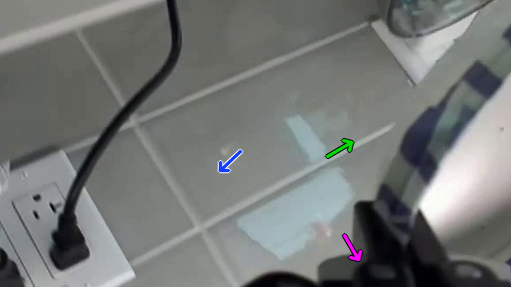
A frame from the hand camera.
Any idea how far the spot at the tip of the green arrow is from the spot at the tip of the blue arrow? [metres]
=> 0.12 metres
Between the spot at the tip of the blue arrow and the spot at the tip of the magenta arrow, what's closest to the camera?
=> the spot at the tip of the magenta arrow
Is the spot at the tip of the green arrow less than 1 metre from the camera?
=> yes
